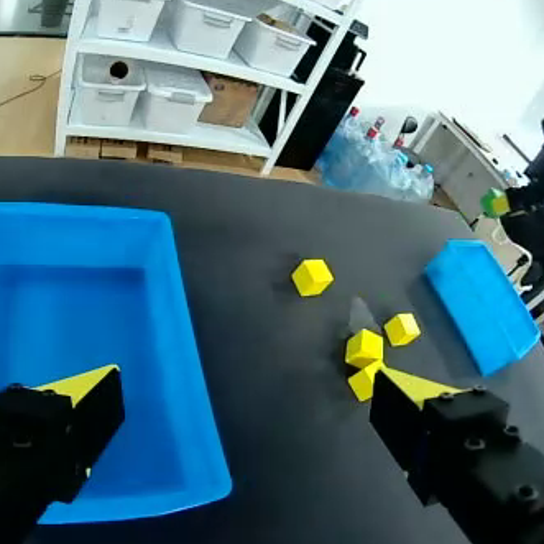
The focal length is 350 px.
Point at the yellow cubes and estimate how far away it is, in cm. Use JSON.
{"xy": [313, 275], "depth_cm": 38.3}
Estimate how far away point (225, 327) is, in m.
0.328
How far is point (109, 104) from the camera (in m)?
1.347
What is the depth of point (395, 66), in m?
1.962
